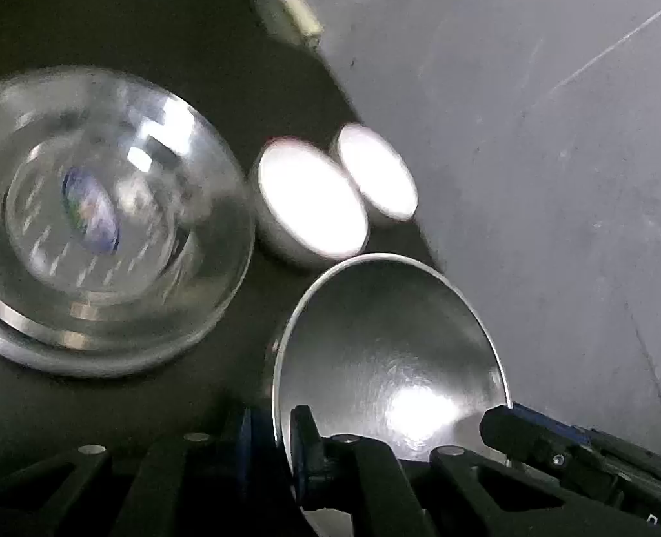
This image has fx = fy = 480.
More than 980 mm between the camera and the point at column 504, row 281? Answer: Nope.
i need the depth for the point at column 9, row 206
Give it in millimeters. Roughly is fine. Answer: 180 mm.
Work out how far the point at column 504, row 281 is from the point at column 10, row 25. Give it in millimeters. Roughly is fine. Answer: 442 mm.
I need to know: is the point at column 625, row 226 nearer the camera than the point at column 54, row 112 is? Answer: Nope.
Range to the point at column 159, row 293? Give it in millimeters. Roughly is fine. Answer: 205 mm.
Work out how far the point at column 54, row 112 is from the point at column 659, row 122. Give it in millimeters. Roughly is fine. Answer: 423 mm.
The point at column 659, row 122 is how far from the camera? Give it in millimeters. Roughly is fine. Answer: 309 mm.
The point at column 625, row 226 from the point at column 159, row 293, distance? Give it in millimeters. Roughly is fine. Answer: 351 mm.
